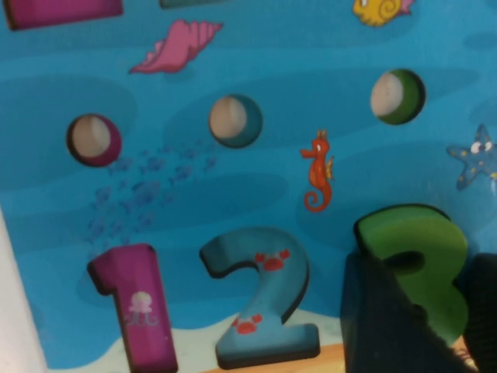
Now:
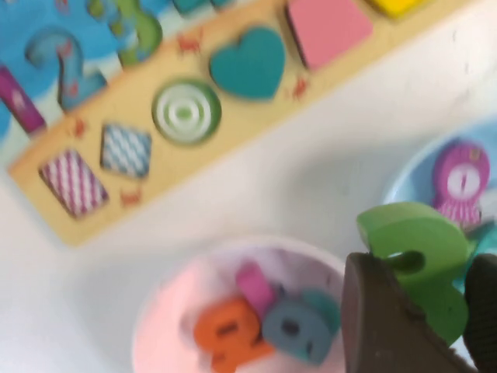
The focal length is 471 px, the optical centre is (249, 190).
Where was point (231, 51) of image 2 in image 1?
out of view
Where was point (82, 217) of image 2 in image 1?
out of view
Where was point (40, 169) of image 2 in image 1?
out of view
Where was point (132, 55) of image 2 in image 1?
hidden
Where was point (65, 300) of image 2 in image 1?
out of view
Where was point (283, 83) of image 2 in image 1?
out of view
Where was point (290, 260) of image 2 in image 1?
out of view
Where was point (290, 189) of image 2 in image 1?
out of view
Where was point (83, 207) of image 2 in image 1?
out of view
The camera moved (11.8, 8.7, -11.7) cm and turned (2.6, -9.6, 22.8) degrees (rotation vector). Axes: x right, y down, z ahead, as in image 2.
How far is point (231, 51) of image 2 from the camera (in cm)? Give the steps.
Match in image 1: out of view, so can't triangulate
Estimated depth ≈ 22.6 cm
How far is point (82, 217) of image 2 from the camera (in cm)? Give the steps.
Match in image 1: out of view, so can't triangulate
Estimated depth ≈ 25.3 cm
